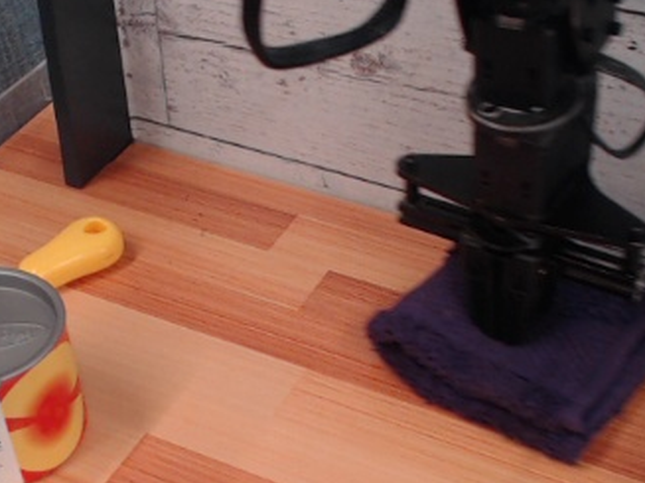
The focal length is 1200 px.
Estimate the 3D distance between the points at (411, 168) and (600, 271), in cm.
8.4
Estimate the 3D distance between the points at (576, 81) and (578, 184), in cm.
4.5
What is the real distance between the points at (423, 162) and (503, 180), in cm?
4.8
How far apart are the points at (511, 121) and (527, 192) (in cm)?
3.3
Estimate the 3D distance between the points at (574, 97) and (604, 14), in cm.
2.8
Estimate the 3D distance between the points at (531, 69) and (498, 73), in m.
0.013
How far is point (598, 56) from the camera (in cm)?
40.8
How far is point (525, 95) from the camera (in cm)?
40.4
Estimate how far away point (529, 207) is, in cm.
43.5
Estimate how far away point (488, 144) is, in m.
0.427
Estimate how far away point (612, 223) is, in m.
0.433
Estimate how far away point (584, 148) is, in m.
0.449
